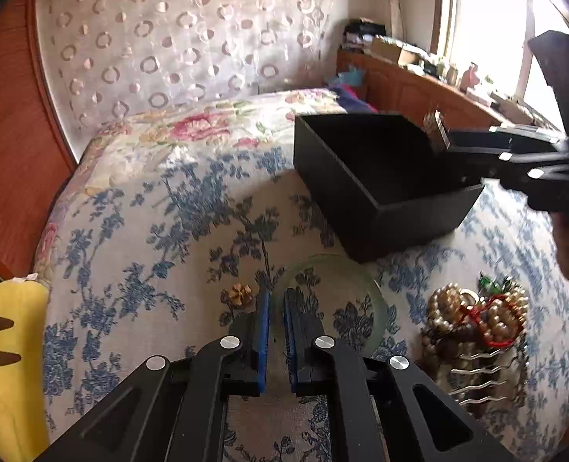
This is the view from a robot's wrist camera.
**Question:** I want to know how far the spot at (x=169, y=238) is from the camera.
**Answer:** 17.6 cm

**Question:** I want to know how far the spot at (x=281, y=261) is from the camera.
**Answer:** 16.6 cm

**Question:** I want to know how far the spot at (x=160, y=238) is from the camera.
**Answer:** 17.6 cm

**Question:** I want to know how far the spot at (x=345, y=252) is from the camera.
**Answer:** 17.1 cm

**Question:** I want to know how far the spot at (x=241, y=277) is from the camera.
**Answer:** 15.6 cm

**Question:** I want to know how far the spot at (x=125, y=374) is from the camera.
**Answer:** 10.5 cm

